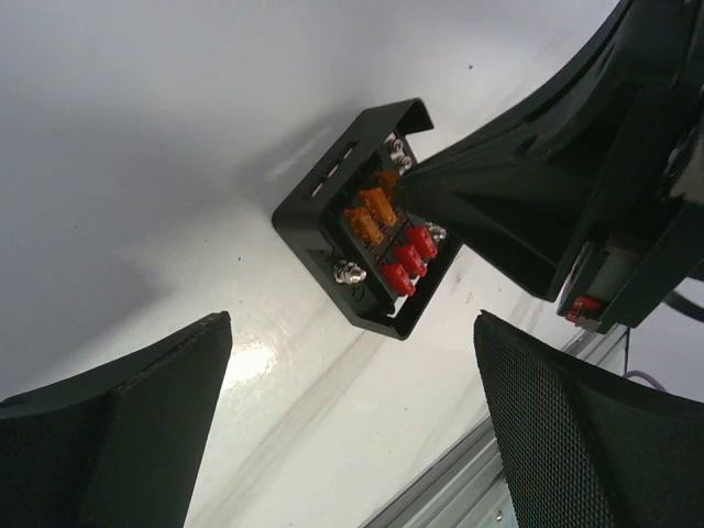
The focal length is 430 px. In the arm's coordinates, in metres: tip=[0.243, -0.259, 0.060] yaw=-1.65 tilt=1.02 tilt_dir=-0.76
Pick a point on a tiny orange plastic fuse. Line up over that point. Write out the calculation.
Tiny orange plastic fuse: at (380, 208)
Going straight down, the gripper lands at: (252, 294)
Offset right in the image ≈ 0.041 m
Offset up in the image ≈ 0.036 m
Image right, in the arm's axes = (cos(yaw), sin(yaw)) = (cos(-1.65), sin(-1.65)) = (-0.079, -0.997)
Image up, in the arm's axes = (-sin(yaw), cos(yaw)) = (0.997, -0.079)
Move = offset right × image right + offset up × image up = 0.041 × (-0.079, -0.997) + 0.036 × (0.997, -0.079) = (0.033, -0.044) m
New position = tip + move = (0.243, -0.259) + (0.033, -0.044) = (0.276, -0.303) m
Length of the move = √(0.033² + (-0.044)²) = 0.055 m
Lined up before the move (within 0.02 m)? 0.055 ≥ 0.02, so no
